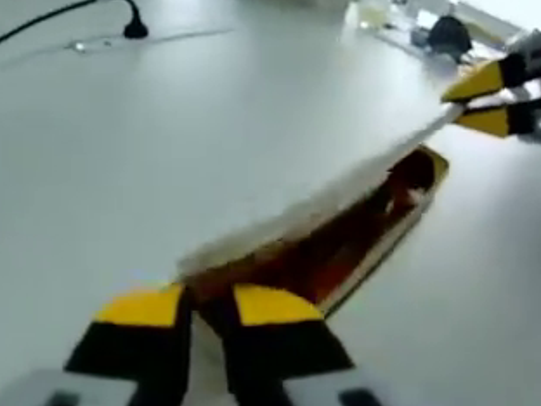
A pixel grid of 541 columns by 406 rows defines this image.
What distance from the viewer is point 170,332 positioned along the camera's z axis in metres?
0.092

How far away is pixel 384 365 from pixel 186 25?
530 mm

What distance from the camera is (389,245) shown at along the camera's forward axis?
0.206 meters

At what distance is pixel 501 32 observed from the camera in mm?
1740

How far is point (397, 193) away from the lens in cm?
25.4

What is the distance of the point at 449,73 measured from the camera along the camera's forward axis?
2.057 feet

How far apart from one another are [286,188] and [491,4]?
7.887ft

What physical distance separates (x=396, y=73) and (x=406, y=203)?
0.357 metres

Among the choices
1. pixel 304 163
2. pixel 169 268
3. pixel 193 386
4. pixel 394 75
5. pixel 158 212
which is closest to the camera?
pixel 193 386

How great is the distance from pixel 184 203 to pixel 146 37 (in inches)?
12.58

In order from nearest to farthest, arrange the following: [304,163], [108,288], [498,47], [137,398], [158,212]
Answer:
[137,398], [108,288], [158,212], [304,163], [498,47]

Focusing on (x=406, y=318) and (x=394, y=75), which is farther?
(x=394, y=75)

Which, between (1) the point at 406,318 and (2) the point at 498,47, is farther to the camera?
(2) the point at 498,47

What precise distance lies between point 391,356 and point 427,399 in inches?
1.24

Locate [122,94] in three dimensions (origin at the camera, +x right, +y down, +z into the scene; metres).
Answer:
(-0.133, -0.095, 0.297)

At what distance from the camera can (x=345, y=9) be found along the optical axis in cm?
83.6

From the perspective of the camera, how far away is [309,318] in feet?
0.328

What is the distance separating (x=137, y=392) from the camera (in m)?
0.069

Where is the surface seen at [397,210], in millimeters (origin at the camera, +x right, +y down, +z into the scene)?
(88, 8, 240)

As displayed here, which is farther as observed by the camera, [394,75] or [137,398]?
[394,75]

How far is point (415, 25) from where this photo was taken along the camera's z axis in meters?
1.076

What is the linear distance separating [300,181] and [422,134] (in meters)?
0.094

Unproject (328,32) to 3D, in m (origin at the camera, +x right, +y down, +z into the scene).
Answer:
(0.124, -0.327, 0.653)
